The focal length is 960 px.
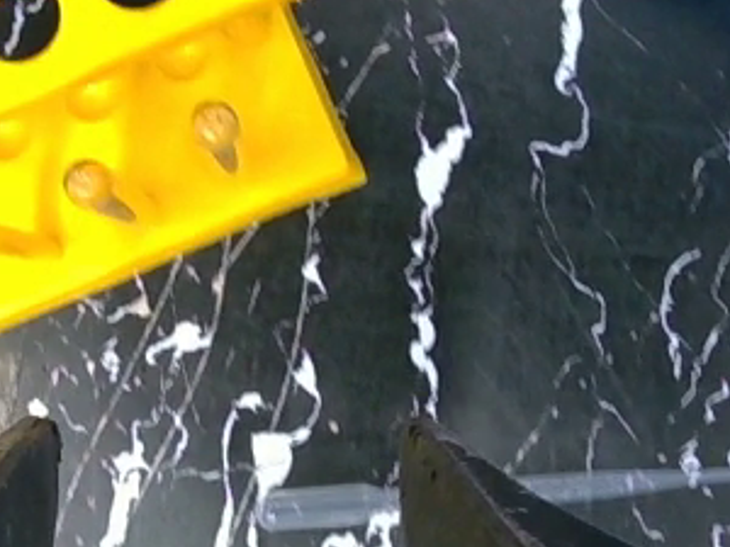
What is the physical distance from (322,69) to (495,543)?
0.243 m

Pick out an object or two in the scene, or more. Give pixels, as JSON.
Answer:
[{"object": "clear pipette", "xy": [599, 487]}]

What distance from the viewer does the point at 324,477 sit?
12.21 inches

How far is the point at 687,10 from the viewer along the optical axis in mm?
325

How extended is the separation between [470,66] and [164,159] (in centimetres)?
10.4

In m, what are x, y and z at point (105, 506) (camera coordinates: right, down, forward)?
(-0.086, 0.078, 0.306)

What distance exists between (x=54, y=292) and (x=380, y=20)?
0.139 meters

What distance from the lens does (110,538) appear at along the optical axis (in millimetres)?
306

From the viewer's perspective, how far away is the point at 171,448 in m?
0.308

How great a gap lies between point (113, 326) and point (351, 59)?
118mm

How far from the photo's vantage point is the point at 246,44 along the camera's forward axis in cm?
30.3

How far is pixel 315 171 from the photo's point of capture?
0.991ft

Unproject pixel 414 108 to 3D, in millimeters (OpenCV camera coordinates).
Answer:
(15, -54, 319)

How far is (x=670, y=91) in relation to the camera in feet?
1.059

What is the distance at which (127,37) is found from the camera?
0.225 m
